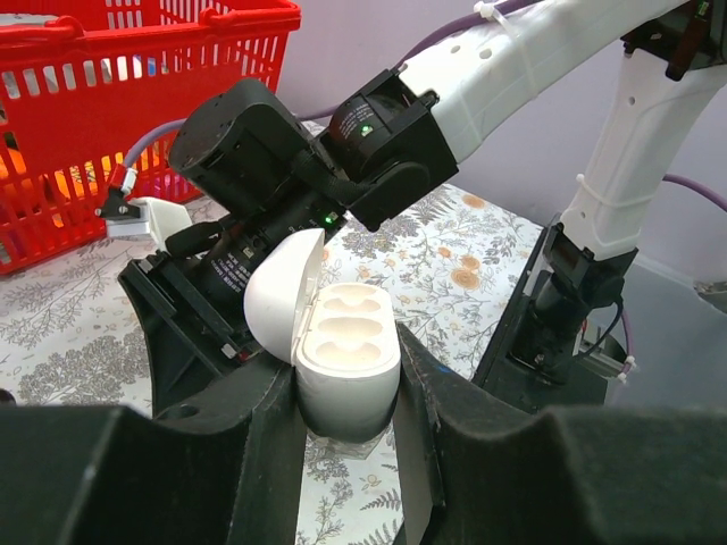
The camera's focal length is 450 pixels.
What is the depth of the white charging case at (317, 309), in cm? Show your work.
Real span ~ 4.9 cm
Edges: (278, 245), (387, 424)
Span in pixels = sqrt((387 - 278)**2 + (424 - 245)**2) = 210 px
Distance from the camera = focal length * real span / span in pixels = 450 * 4.9 / 210 = 10.5 cm
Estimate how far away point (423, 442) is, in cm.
6.9
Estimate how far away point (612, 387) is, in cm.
51.6
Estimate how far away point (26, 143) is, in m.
0.391
